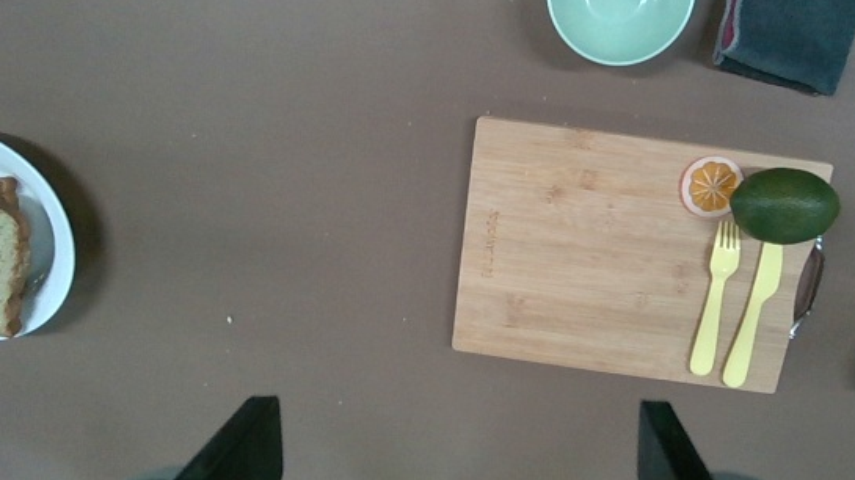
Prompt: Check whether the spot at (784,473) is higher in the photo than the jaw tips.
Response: no

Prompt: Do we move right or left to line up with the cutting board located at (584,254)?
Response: right

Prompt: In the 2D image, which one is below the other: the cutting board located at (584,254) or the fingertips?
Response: the fingertips

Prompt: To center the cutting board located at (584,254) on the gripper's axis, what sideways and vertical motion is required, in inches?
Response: right 3.5 in, then down 1.8 in

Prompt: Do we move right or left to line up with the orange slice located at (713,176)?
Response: right

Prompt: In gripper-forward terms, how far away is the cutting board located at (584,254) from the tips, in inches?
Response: 16.4 in

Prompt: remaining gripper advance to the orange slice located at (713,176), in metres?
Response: 0.393 m

